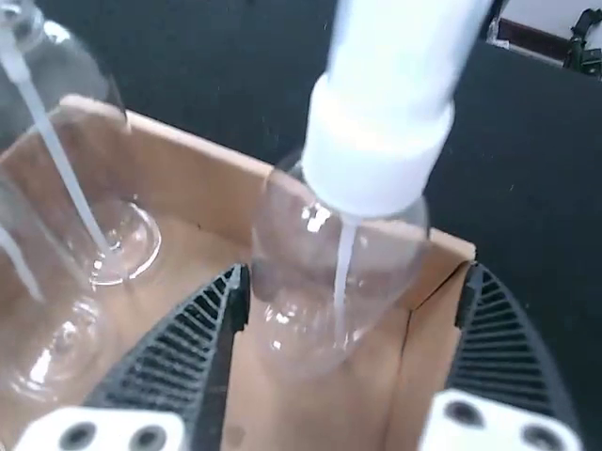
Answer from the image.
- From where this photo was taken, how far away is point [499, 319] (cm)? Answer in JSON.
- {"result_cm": 10.3}
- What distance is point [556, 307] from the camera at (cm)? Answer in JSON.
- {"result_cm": 21.0}
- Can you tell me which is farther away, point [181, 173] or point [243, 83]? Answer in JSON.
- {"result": "point [243, 83]"}
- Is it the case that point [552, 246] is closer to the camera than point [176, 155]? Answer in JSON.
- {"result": false}
